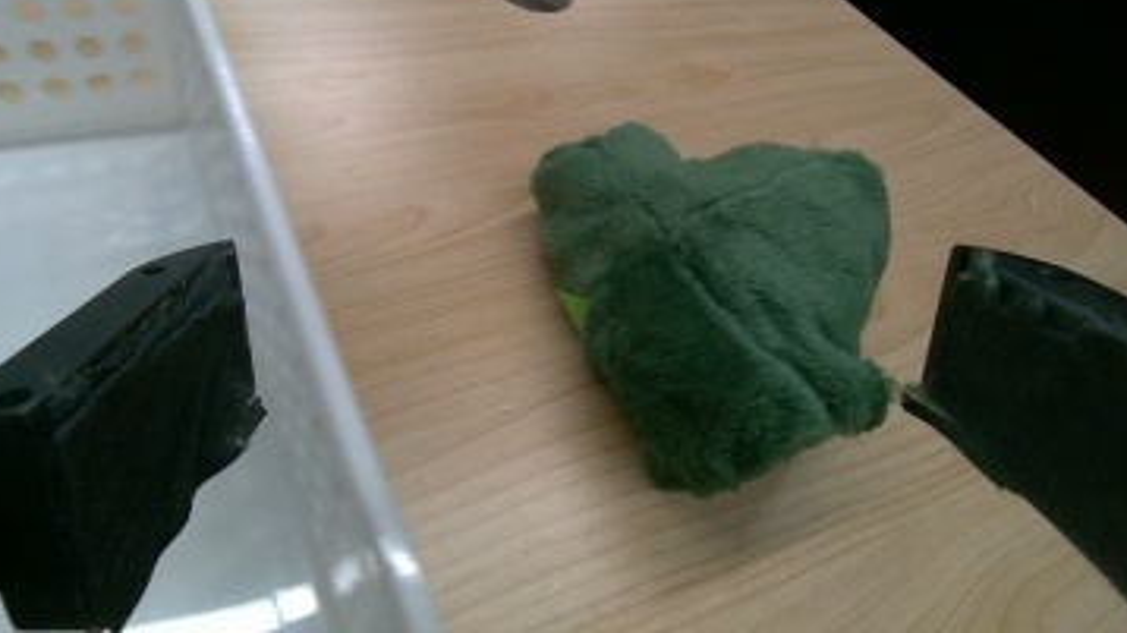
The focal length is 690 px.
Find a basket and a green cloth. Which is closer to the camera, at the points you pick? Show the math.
Basket: at (55, 149), depth ≈ 26.5 cm
Green cloth: at (719, 253), depth ≈ 21.0 cm
Compare the depths: 21.0 < 26.5
Closer: green cloth
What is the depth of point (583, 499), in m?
0.216
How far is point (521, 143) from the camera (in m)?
0.324
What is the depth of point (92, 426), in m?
0.061
